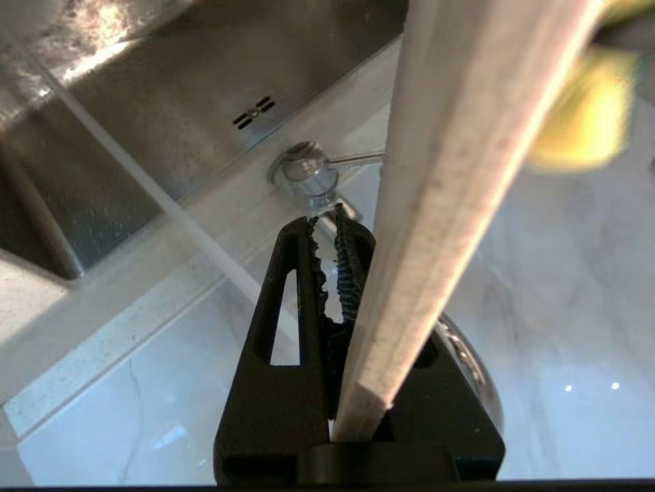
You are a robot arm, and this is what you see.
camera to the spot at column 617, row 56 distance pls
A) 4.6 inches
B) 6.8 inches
B)
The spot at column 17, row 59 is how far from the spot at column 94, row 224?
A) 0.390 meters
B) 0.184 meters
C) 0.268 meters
B)
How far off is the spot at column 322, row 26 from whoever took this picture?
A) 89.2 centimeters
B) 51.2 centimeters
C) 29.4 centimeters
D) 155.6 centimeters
B)
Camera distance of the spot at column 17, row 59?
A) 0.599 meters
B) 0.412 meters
B)
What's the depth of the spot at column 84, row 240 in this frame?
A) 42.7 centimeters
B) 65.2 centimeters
A)
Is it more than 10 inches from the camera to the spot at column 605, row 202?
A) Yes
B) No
A)
